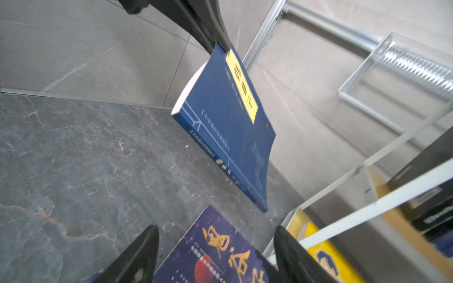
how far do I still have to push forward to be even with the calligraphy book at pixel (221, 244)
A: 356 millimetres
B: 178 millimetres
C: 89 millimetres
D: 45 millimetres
C
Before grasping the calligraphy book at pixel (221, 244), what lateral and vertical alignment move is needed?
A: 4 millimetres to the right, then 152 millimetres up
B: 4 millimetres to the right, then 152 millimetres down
B
